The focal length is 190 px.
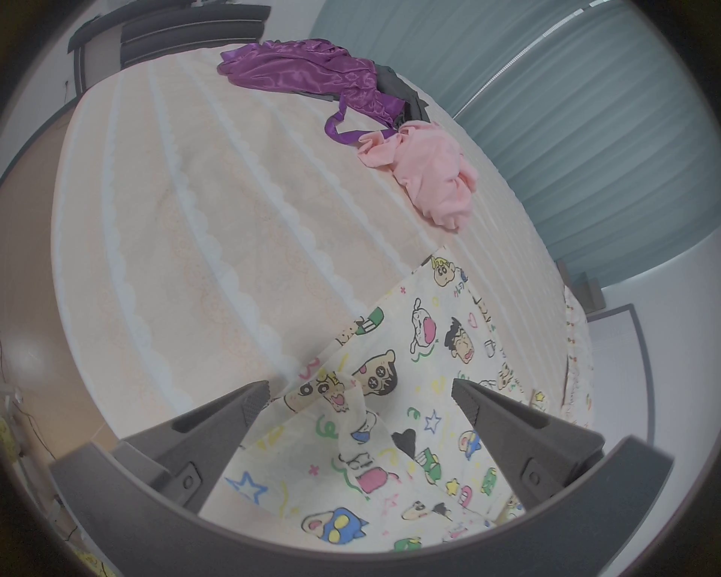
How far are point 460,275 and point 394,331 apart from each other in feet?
0.470

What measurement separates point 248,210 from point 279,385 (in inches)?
5.87

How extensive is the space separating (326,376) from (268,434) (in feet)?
0.183

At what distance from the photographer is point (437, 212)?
25.0cm

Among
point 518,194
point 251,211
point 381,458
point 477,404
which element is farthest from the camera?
point 518,194

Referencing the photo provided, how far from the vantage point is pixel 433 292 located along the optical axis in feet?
0.721

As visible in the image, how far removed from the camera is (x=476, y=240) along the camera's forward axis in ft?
1.097

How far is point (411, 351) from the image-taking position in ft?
0.598

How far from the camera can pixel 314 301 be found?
15.7cm

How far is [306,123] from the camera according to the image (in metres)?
0.228

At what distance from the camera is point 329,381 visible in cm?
13.3

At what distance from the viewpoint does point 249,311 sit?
0.131 meters

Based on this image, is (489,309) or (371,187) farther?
(489,309)

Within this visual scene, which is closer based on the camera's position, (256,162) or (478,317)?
(256,162)

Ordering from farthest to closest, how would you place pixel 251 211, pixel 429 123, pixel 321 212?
pixel 429 123 → pixel 321 212 → pixel 251 211

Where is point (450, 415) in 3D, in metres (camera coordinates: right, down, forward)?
(0.104, 0.144, 0.183)

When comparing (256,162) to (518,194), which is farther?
(518,194)

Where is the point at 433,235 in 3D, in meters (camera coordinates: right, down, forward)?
(0.108, -0.077, 0.266)

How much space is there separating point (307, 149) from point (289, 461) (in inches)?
12.23

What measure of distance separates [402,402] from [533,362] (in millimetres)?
392

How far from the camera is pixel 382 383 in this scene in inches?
6.18

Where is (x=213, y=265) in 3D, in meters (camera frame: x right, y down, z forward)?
(-0.111, -0.018, 0.126)

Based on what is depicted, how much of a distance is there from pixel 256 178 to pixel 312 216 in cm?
7.2
